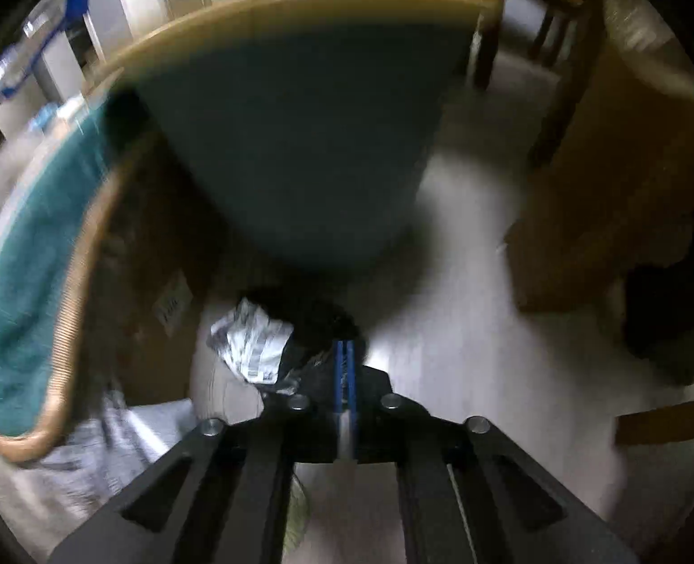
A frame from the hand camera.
Measured from the camera, is the dark scrap at (321, 320) farther than the brown box at (159, 266)? Answer yes or no.
Answer:
yes
Let me know the depth of the spot at (118, 305).
Answer:
about 15 cm
Estimate the distance from the camera to the spot at (507, 99).
Answer:
about 48 cm
The spot at (489, 398) is how far from the camera?
Answer:
about 23 cm
Between the spot at (295, 291) and the spot at (529, 100), how much farther out is the latter?
Answer:
about 21 cm
How much is the distance from the brown box at (159, 266) to the spot at (295, 291)?
Answer:
about 14 cm
What is the depth value of the spot at (235, 341)?
Answer:
about 26 cm
